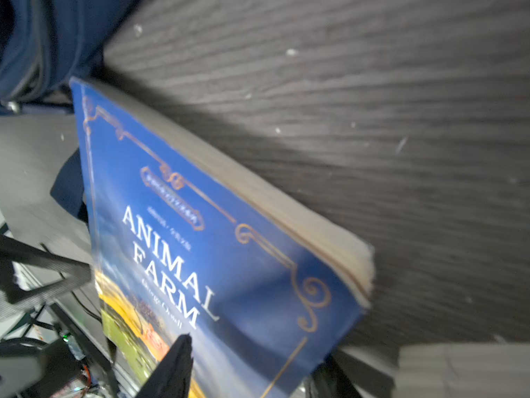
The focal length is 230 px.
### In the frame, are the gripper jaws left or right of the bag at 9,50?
right

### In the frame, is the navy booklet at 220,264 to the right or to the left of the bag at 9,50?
right

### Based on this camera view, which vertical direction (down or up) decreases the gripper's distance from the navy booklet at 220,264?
up

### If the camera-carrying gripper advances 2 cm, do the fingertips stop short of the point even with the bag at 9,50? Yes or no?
Yes.

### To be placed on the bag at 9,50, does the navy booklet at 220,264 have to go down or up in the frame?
up

